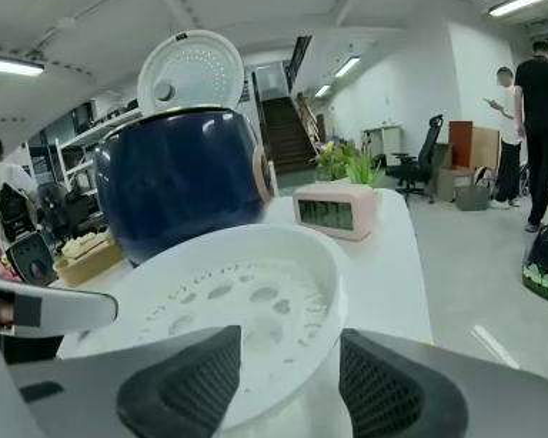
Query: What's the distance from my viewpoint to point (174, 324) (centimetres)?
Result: 18.5 cm
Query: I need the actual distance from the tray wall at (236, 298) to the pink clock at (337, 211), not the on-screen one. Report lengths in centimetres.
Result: 19.0 cm
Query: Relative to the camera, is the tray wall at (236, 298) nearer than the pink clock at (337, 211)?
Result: yep
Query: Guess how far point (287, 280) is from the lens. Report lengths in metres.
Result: 0.154 m
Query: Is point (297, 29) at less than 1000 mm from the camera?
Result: nope
